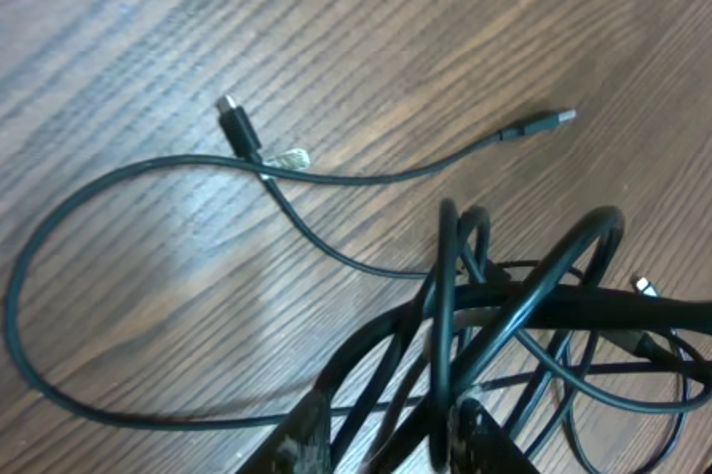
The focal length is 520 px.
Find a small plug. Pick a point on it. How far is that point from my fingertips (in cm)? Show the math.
Where the fingertips would meet: at (393, 420), depth ≈ 9.5 cm
Small plug: at (235, 125), depth ≈ 23.8 cm
Ahead = object depth - fingertip depth = 23.8 - 9.5 = 14.3 cm
Right of the fingertips ≈ -7.4 cm
Down from the fingertips ≈ -8.5 cm
Total distance = √(ahead² + right² + down²) = √(14.3² + (-7.4)² + (-8.5)²) = 18.2 cm
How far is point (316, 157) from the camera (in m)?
0.257
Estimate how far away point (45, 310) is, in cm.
21.0
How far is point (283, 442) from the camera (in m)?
0.072
